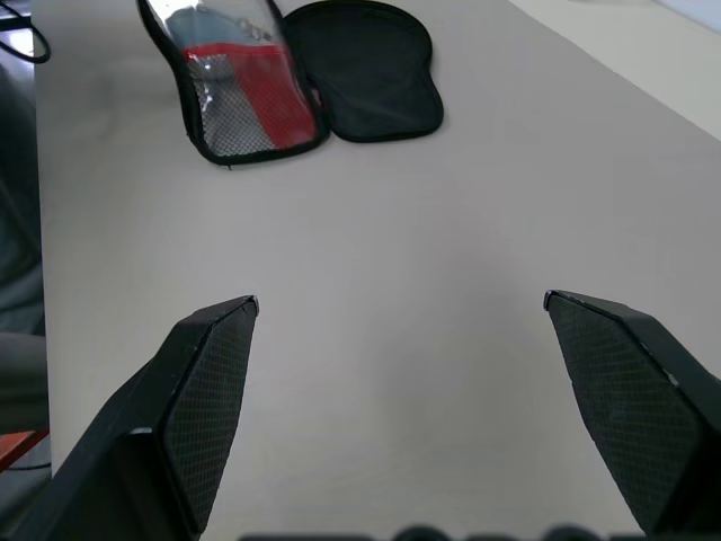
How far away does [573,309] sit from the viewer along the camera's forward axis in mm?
94

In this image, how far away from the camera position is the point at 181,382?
0.212 ft

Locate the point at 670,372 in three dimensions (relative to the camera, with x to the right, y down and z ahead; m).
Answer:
(0.047, 0.015, 0.065)

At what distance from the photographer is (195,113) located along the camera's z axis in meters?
0.360

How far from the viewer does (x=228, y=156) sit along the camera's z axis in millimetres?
348

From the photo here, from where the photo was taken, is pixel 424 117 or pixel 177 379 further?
pixel 424 117

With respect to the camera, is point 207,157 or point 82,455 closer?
point 82,455

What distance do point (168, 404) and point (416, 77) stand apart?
44.0 centimetres

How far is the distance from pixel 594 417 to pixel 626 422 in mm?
11

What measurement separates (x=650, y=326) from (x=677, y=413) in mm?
17

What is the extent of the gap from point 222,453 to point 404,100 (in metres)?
0.391

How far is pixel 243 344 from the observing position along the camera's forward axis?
0.096 meters

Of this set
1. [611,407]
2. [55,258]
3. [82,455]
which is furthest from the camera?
[55,258]

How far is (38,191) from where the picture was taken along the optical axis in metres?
0.340

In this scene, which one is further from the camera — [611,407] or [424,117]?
[424,117]

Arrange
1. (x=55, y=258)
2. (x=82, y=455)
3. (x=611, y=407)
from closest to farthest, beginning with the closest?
(x=82, y=455) < (x=611, y=407) < (x=55, y=258)

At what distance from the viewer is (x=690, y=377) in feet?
0.210

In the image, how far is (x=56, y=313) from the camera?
0.915ft

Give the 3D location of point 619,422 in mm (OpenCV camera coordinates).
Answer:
(46, 26, 76)

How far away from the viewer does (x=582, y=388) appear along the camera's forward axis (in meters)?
0.089

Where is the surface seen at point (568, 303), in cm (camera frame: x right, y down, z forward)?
(4.6, 0.7, 9.6)

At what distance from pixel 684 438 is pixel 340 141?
13.70 inches
